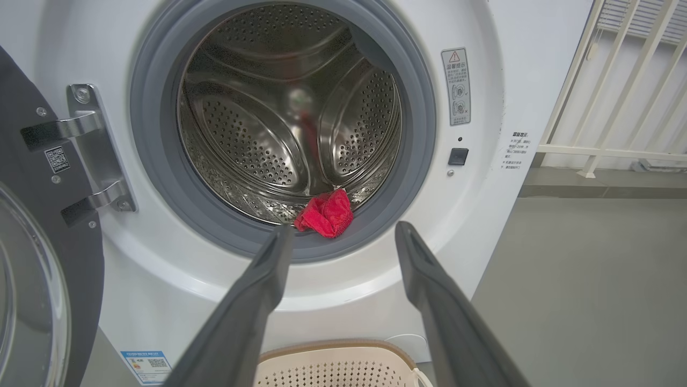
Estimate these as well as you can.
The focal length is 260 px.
Query: Pixel <510, 165> or pixel <330, 206>: which one is farther away from the camera?
Result: pixel <330, 206>
Query: Pixel <83, 136> or pixel <214, 223>: which one is farther away from the camera?
Result: pixel <214, 223>
Query: Pixel <535, 232> or pixel <459, 74>: which one is farther away from the camera?
Result: pixel <535, 232>
